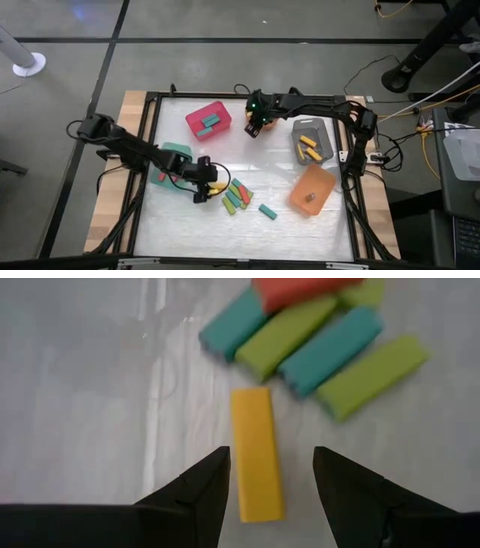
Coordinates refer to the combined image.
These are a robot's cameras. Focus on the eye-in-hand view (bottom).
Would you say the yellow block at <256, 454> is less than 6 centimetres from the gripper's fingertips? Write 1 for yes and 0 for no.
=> 1
